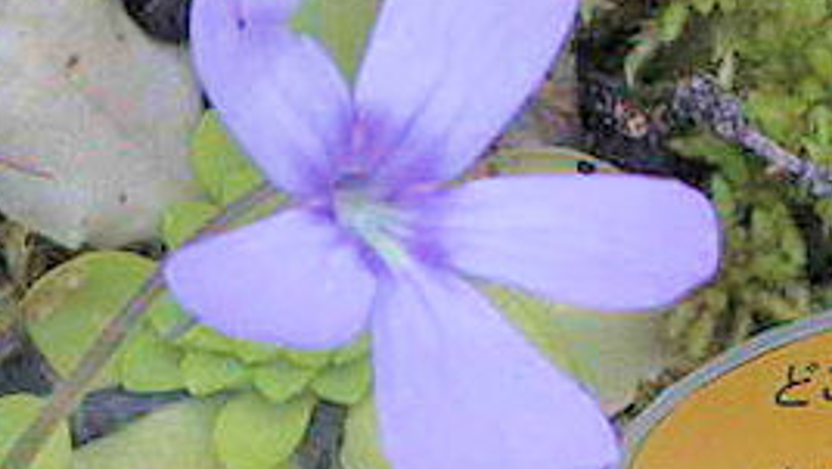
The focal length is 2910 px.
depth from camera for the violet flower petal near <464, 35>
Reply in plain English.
0.237 meters, roughly.
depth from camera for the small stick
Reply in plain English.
0.310 meters, roughly.
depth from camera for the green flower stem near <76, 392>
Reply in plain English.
0.259 meters, roughly.
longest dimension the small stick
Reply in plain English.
I make the small stick about 0.020 meters.
